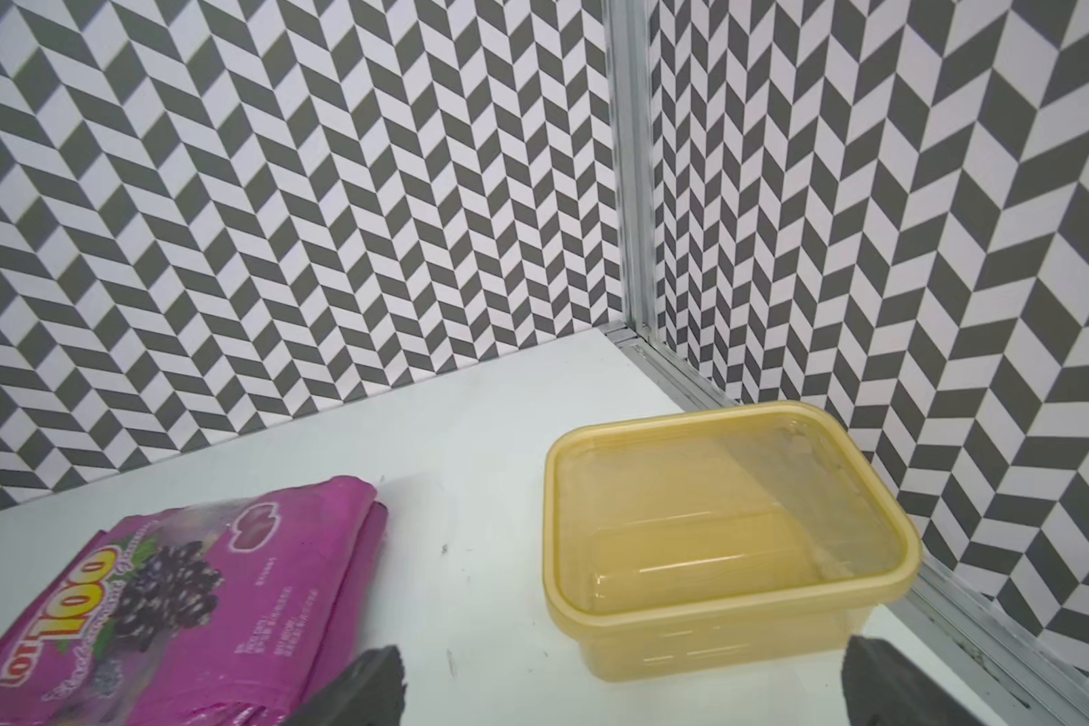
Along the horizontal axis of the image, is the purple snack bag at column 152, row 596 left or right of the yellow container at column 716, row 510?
left

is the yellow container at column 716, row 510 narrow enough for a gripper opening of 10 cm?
No.

